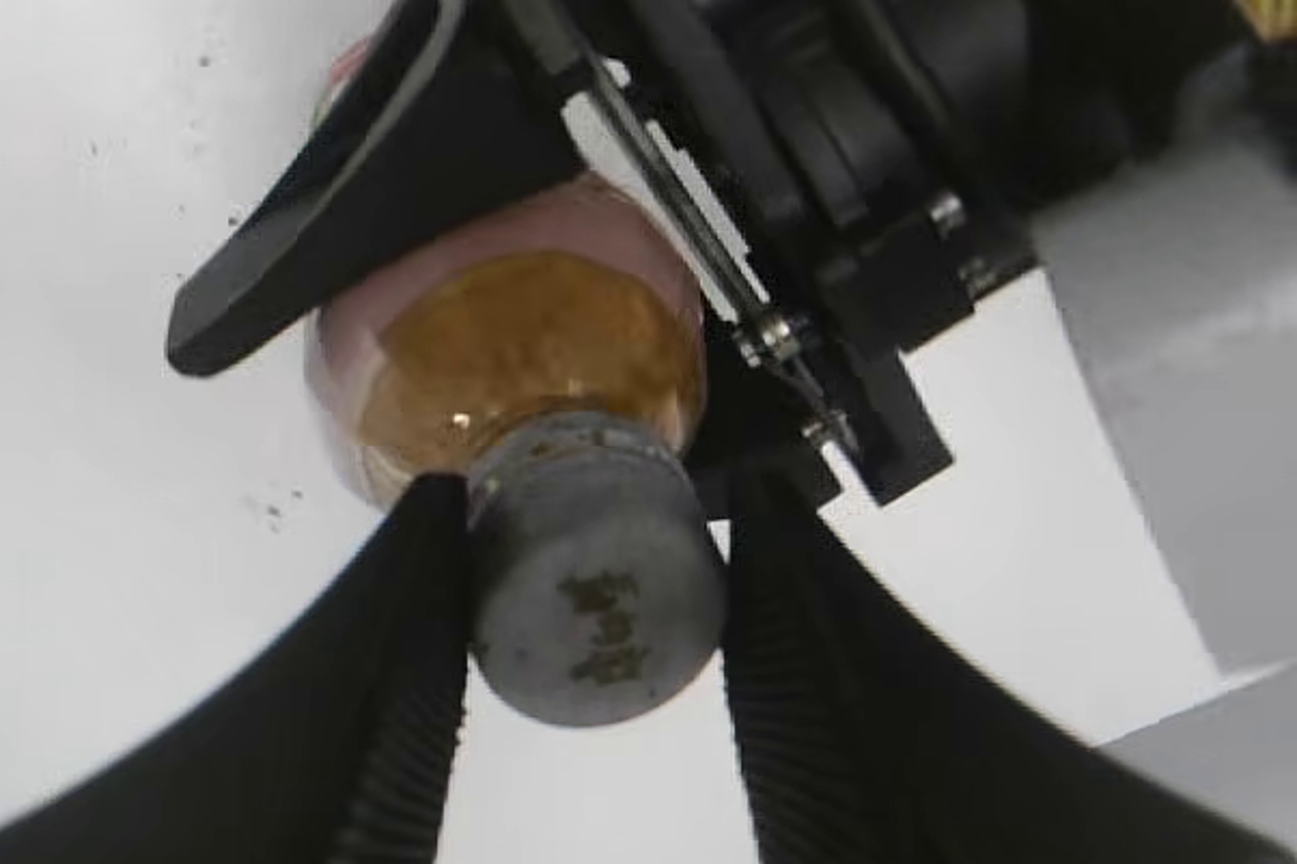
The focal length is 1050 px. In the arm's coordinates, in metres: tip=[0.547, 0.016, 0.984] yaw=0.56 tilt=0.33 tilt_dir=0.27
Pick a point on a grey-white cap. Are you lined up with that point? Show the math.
Grey-white cap: at (591, 600)
Spot straight below the gripper: (602, 560)
Gap right in the image ~ -0.006 m
Gap up in the image ~ 0.006 m (as if seen from straight overhead; perspective puts the point's pixel below the landing spot)
Image right, in the arm's axes = (cos(yaw), sin(yaw)) = (cos(0.56), sin(0.56)) = (0.847, 0.531)
Image up, in the arm's axes = (-sin(yaw), cos(yaw)) = (-0.531, 0.847)
Move = gap right * image right + gap up * image up = -0.006 * (0.847, 0.531) + 0.006 * (-0.531, 0.847) = (-0.008, 0.002) m
New position = tip + move = (0.547, 0.016) + (-0.008, 0.002) = (0.539, 0.018) m
Distance to move = sqrt((-0.008)**2 + 0.002**2) = 0.008 m
Lined up (within 0.02 m)? 0.008 < 0.02, so yes
